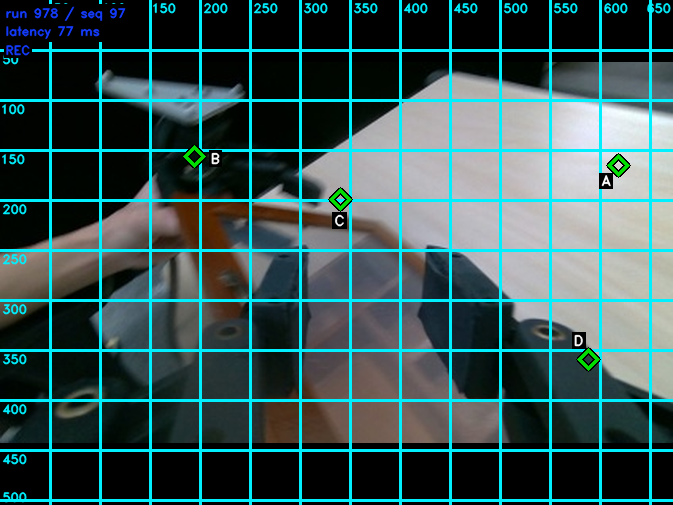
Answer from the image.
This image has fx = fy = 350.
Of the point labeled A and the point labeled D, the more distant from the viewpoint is the point labeled A.
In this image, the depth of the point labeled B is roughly 26.7 centimetres.
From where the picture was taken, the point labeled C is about 49.0 centimetres away.
